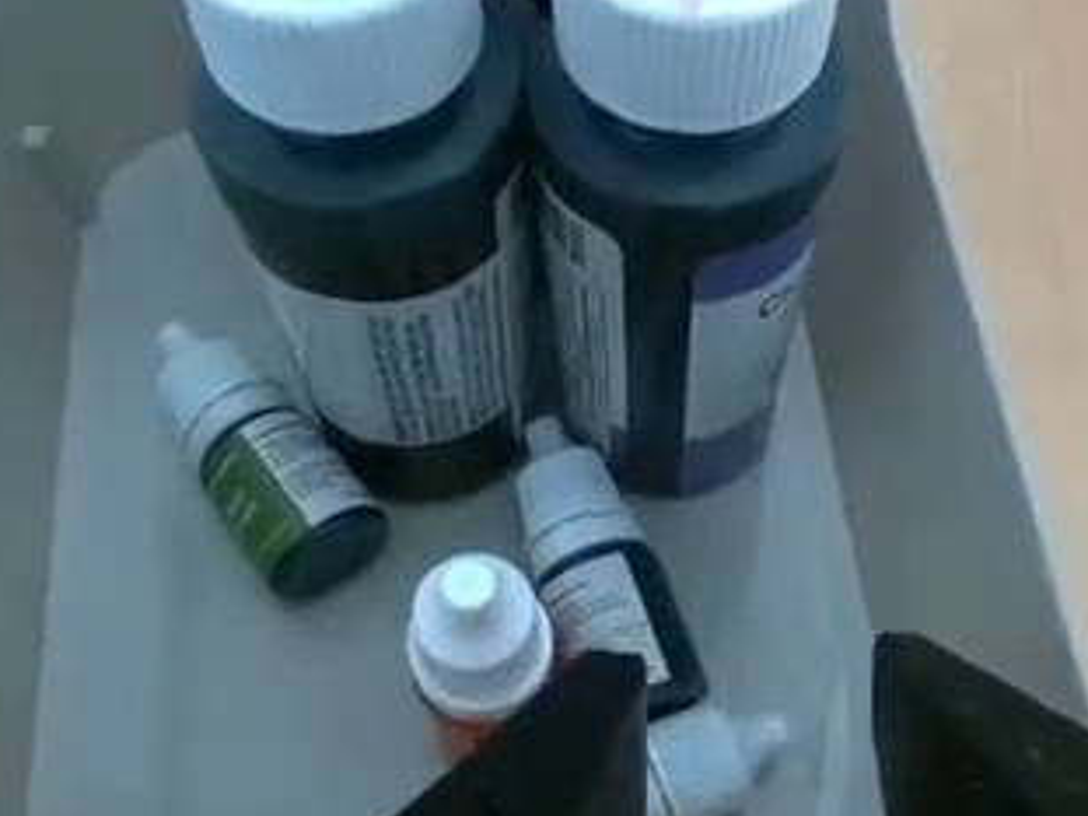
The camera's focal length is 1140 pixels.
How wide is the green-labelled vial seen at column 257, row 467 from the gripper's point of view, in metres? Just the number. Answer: 0.018
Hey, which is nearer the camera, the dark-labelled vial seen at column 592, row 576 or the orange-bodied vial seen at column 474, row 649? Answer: orange-bodied vial
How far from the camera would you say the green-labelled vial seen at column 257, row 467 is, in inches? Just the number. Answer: 6.4
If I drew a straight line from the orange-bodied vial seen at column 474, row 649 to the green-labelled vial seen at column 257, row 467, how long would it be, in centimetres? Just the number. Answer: 5.5
